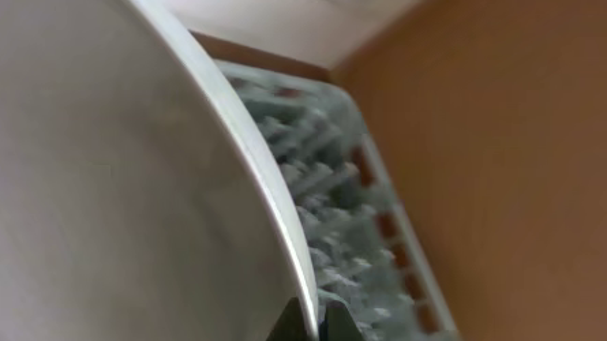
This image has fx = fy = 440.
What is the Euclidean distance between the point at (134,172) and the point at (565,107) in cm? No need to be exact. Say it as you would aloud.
fifty-nine centimetres
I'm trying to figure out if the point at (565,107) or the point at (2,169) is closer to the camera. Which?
the point at (2,169)
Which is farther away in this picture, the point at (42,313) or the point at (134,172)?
the point at (42,313)
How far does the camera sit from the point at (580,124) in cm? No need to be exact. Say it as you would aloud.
fifty-five centimetres
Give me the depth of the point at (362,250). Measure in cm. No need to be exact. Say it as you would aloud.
fifty-four centimetres
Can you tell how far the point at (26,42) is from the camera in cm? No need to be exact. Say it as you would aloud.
eleven centimetres
